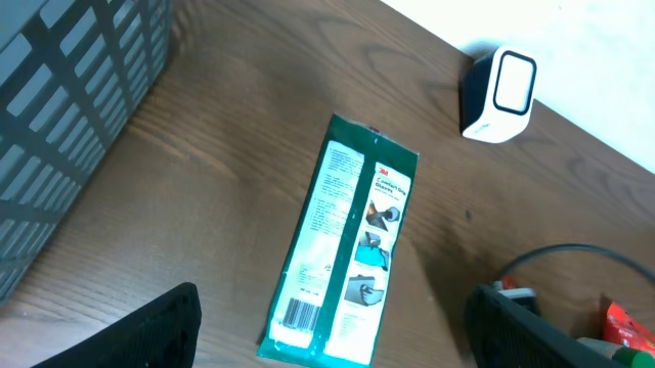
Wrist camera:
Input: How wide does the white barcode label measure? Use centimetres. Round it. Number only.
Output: 3
